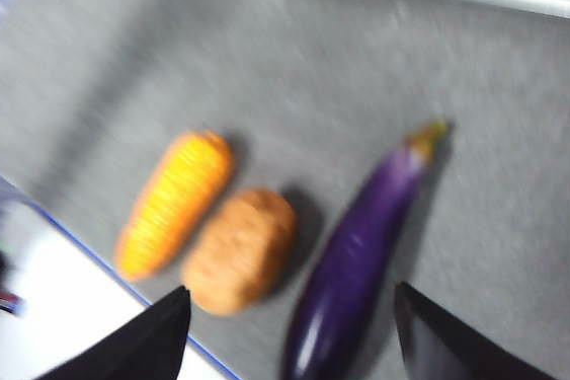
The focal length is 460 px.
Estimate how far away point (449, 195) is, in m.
0.293
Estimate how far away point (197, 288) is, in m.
0.308
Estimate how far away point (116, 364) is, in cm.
8.2
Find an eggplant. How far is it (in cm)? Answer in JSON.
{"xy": [354, 263], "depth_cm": 27.6}
